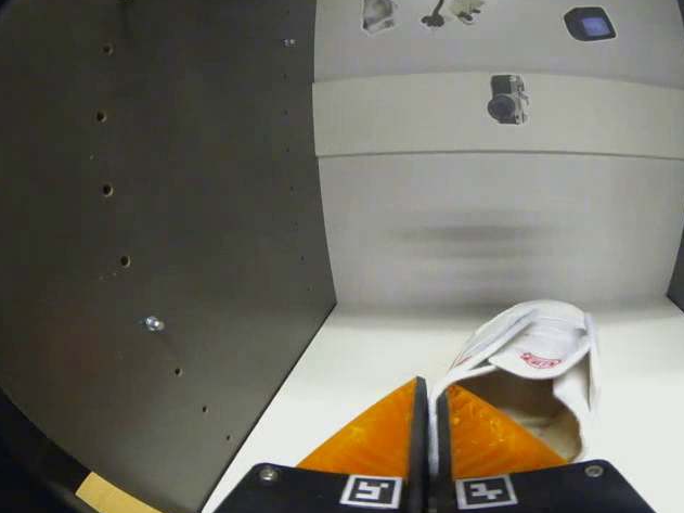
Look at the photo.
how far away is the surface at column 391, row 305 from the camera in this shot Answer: The surface at column 391, row 305 sits about 0.337 m away.
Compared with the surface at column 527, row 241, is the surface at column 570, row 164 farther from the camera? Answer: No
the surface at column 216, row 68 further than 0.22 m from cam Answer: No
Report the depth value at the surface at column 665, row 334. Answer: The camera is 0.197 m from the surface at column 665, row 334.
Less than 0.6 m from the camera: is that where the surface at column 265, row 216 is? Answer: Yes
